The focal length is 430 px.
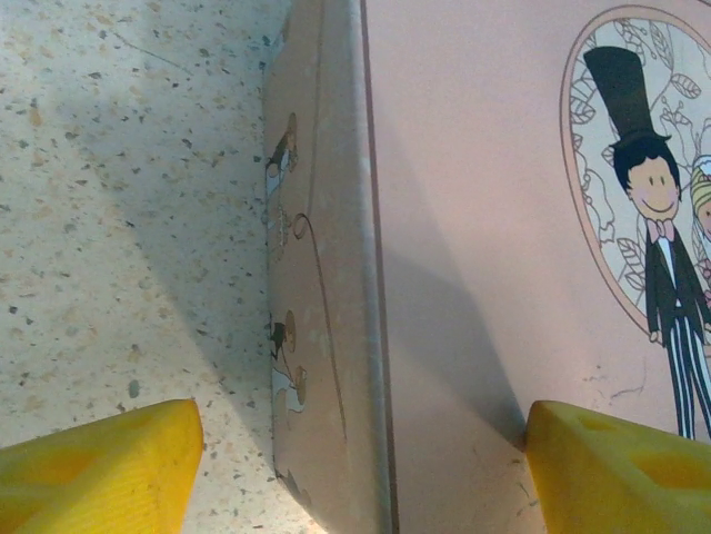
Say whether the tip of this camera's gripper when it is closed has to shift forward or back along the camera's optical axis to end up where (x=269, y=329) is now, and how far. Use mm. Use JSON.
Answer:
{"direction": "forward", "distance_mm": 65}

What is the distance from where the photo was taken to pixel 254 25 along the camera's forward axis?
0.579 feet

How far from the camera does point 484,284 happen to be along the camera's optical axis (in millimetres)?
98

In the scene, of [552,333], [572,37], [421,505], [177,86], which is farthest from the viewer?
[177,86]

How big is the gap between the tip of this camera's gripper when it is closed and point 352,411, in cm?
0.5

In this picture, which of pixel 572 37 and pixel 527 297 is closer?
pixel 527 297

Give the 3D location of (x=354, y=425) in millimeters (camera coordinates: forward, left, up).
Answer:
(90, 0, -33)

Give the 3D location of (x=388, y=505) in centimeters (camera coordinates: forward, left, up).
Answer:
(8.1, -0.6, -4.5)

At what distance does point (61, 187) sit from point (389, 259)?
11.5cm

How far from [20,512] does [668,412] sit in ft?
0.47

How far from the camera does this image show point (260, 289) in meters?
0.16

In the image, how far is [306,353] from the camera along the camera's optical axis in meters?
0.12

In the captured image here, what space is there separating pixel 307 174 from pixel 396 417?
0.07 metres

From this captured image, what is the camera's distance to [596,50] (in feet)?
0.42

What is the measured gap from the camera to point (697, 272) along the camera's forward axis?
0.13 meters

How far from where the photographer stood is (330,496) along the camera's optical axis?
0.340 ft

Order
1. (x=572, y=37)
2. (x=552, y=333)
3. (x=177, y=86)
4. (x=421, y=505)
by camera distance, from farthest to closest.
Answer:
(x=177, y=86)
(x=572, y=37)
(x=552, y=333)
(x=421, y=505)

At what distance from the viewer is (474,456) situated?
90mm

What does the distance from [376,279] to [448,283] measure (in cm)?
1.7

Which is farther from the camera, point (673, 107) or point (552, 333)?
point (673, 107)

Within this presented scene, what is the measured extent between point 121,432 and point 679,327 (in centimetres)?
14.3

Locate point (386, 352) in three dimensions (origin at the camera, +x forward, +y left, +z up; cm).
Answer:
(8.4, -0.6, -1.7)

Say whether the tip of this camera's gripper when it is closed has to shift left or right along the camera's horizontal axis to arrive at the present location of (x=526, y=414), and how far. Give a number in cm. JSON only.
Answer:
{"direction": "right", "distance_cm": 3.7}

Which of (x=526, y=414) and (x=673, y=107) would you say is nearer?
(x=526, y=414)

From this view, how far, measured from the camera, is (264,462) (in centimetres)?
15.0

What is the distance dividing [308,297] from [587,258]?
75 millimetres

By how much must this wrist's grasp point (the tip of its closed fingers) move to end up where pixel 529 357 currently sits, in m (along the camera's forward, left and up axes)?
(0.007, -0.039, 0.013)
